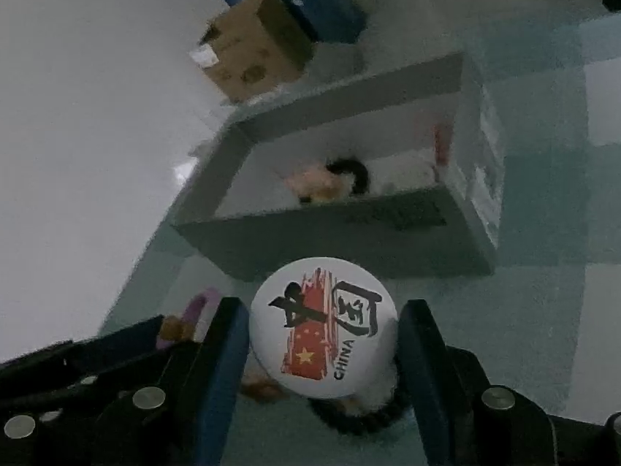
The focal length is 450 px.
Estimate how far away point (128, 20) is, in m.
1.107
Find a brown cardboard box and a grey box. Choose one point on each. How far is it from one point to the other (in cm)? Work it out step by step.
Brown cardboard box: at (254, 47), depth ≈ 115.6 cm
Grey box: at (376, 110), depth ≈ 26.8 cm
Offset across the image ≈ 40.4 cm
Depth offset = 115.6 − 26.8 = 88.8 cm
Straight-line distance = √(offset across the image² + depth offset²) = √(40.4² + 88.8²) = 97.6 cm
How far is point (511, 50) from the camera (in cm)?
29.5
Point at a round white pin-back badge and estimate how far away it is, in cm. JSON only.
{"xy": [323, 324], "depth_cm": 11.4}
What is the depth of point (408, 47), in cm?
126.8
